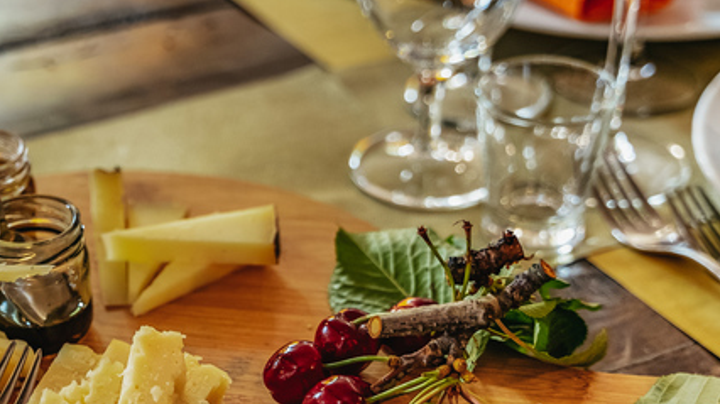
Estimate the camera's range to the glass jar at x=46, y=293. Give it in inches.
approx. 24.8 inches
